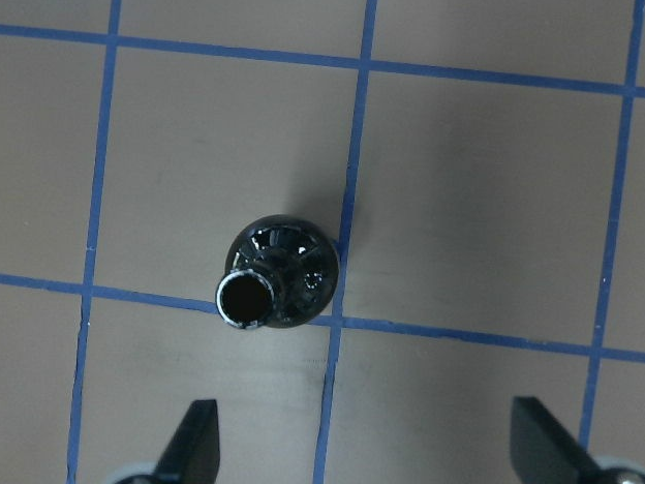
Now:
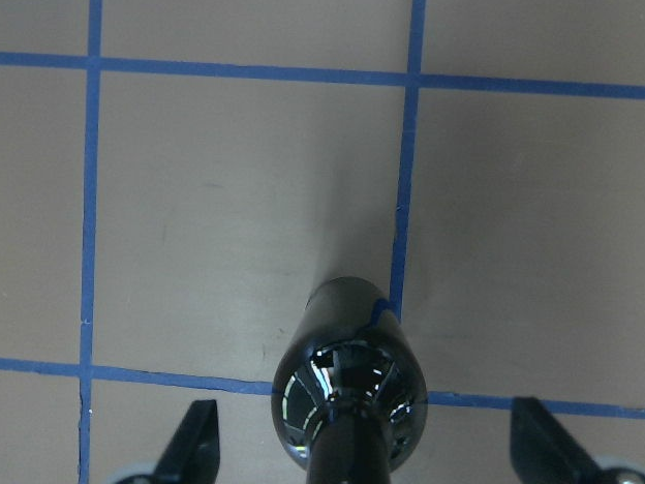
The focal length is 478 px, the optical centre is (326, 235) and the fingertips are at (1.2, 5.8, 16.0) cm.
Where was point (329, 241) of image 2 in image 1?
[292, 191]
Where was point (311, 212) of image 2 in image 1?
[279, 166]
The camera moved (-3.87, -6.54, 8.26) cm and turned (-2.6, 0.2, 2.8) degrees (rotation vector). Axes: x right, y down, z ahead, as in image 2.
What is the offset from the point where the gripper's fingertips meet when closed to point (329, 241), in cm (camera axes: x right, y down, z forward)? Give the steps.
In image 1: (292, 191)
Lens distortion: small
With the camera's turn undone = (292, 191) rotated by (2.6, -0.2, -2.8) degrees = (287, 171)
Disparity in y = 171 - 241 = -70 px
Pixels from centre = 171 - 235 = -64 px
Depth = (focal length · move down - pixels from centre · move ahead) / disparity = (478 · (-6.54) - (-64) · 8.26) / (-70) = (-3126.12 - (-528.64)) / (-70) = -2597.48 / (-70) = 37.1 cm
Right of the camera = (x - centre x) · depth / focal length = (329 - 326) · 37.1 / 478 = 0.2 cm
Down from the camera = (y - centre y) · depth / focal length = (241 - 235) · 37.1 / 478 = 0.5 cm
Offset = (right, down, depth) - fingertips = (0.2, 0.5, 37.1) - (1.2, 5.8, 16.0) = (-1.0, -5.3, 21.1) cm
Between the fingers? no
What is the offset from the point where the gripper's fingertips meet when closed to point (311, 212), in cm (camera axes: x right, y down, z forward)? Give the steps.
In image 1: (279, 166)
Lens distortion: small
With the camera's turn undone = (279, 166) rotated by (2.6, -0.2, -2.8) degrees = (273, 146)
Disparity in y = 146 - 212 = -66 px
Pixels from centre = 146 - 235 = -89 px
Depth = (focal length · move down - pixels from centre · move ahead) / disparity = (478 · (-6.54) - (-89) · 8.26) / (-66) = (-3126.12 - (-735.14)) / (-66) = -2390.98 / (-66) = 36.2 cm
Right of the camera = (x - centre x) · depth / focal length = (311 - 326) · 36.2 / 478 = -1.1 cm
Down from the camera = (y - centre y) · depth / focal length = (212 - 235) · 36.2 / 478 = -1.7 cm
Offset = (right, down, depth) - fingertips = (-1.1, -1.7, 36.2) - (1.2, 5.8, 16.0) = (-2.3, -7.5, 20.2) cm
Between the fingers? no
